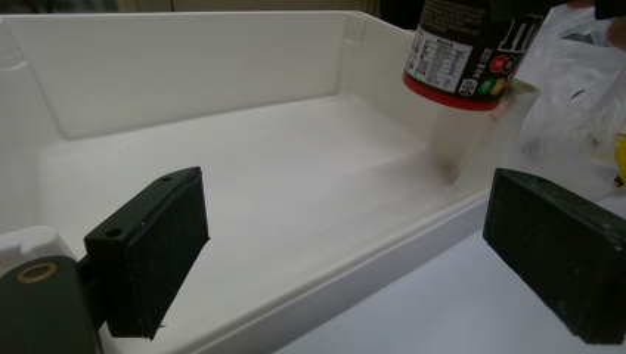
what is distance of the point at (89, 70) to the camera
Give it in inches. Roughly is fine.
Estimated at 9 in.
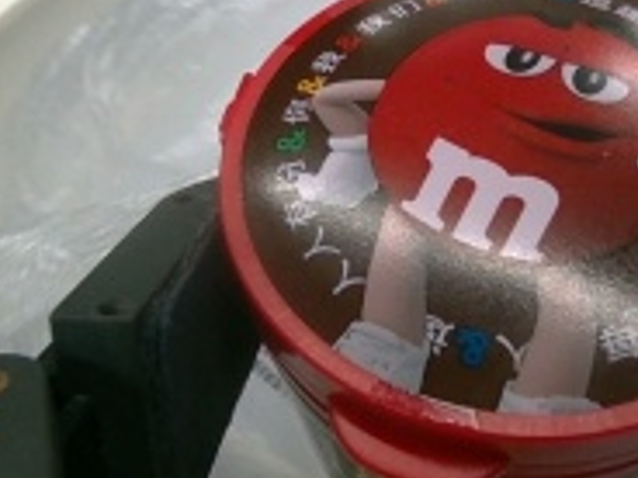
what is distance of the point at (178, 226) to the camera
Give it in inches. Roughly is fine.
Estimated at 3 in.
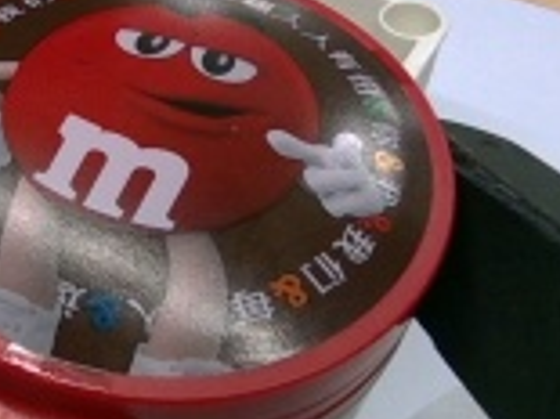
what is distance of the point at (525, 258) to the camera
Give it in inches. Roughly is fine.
Estimated at 3 in.
